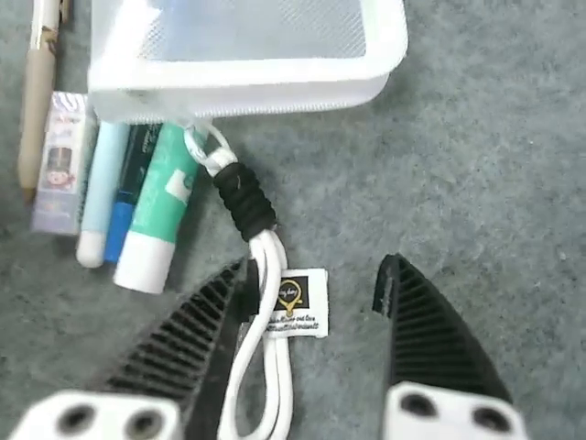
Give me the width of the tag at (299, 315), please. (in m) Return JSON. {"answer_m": 0.021}
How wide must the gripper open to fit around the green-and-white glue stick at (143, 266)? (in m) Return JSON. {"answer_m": 0.018}
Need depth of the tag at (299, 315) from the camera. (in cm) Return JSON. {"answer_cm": 17.5}
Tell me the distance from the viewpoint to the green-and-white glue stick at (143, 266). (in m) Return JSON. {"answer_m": 0.161}
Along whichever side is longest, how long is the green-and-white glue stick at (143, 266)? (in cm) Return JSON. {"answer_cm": 6.5}
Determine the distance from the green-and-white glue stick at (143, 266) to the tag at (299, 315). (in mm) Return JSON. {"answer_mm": 66}
